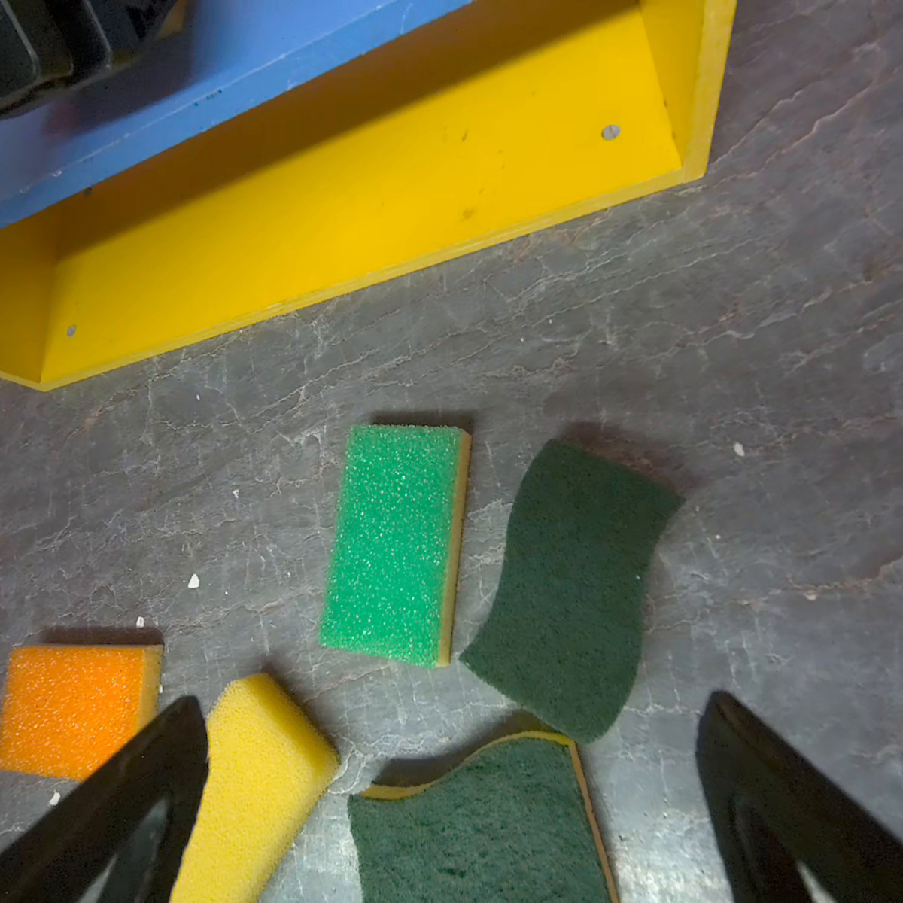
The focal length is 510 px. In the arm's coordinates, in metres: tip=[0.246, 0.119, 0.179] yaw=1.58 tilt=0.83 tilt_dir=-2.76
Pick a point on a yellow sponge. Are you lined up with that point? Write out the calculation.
Yellow sponge: pixel (270, 760)
Where the gripper would land if lowered vertically: (562, 654)
Error right in the picture ≈ -0.149 m
Error up in the picture ≈ -0.050 m
Picture right, in the arm's axes = (cos(yaw), sin(yaw)) = (cos(1.58), sin(1.58)) = (-0.009, 1.000)
Picture up, in the arm's axes = (-sin(yaw), cos(yaw)) = (-1.000, -0.009)
Move = error right × picture right + error up × picture up = -0.149 × (-0.009, 1.000) + (-0.050) × (-1.000, -0.009) = (0.051, -0.149) m
Goal = tip + move = (0.246, 0.119) + (0.051, -0.149) = (0.297, -0.030) m
Length of the move = √(0.051² + (-0.149)²) = 0.157 m
Lined up (within 0.02 m)? 0.157 ≥ 0.02, so no
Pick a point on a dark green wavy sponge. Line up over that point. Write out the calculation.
Dark green wavy sponge: pixel (491, 835)
Where the gripper would land if lowered vertically: (562, 654)
Error right in the picture ≈ -0.037 m
Error up in the picture ≈ -0.070 m
Picture right, in the arm's axes = (cos(yaw), sin(yaw)) = (cos(1.58), sin(1.58)) = (-0.009, 1.000)
Picture up, in the arm's axes = (-sin(yaw), cos(yaw)) = (-1.000, -0.009)
Move = error right × picture right + error up × picture up = -0.037 × (-0.009, 1.000) + (-0.070) × (-1.000, -0.009) = (0.070, -0.036) m
Goal = tip + move = (0.246, 0.119) + (0.070, -0.036) = (0.316, 0.083) m
Length of the move = √(0.070² + (-0.036)²) = 0.079 m
Lined up before moving (within 0.02 m)? 0.079 ≥ 0.02, so no
